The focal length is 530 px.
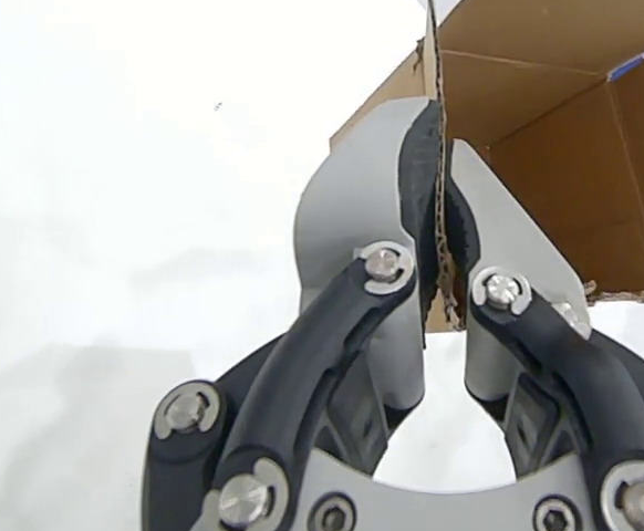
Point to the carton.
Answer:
(604, 153)

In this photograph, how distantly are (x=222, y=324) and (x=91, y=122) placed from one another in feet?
0.477

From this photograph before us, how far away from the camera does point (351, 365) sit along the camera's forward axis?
0.278 feet

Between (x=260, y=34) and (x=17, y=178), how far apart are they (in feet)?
0.808

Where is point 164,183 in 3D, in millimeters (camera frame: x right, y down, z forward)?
(-98, -52, 354)

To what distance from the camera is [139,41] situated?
1.268ft

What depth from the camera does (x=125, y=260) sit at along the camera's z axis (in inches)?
12.61

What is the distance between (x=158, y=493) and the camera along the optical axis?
0.075m

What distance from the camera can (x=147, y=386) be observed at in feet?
0.989

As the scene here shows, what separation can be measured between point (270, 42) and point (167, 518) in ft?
1.502

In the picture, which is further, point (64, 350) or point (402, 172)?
point (64, 350)

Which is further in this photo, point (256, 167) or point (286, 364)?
point (256, 167)

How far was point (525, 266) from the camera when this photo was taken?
9.3 cm

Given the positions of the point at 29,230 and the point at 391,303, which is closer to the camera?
the point at 391,303

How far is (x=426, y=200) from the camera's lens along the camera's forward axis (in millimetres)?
110

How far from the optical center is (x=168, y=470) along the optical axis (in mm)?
77

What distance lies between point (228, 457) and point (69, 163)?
29.6 cm

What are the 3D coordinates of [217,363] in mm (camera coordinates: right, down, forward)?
(-56, 52, 325)
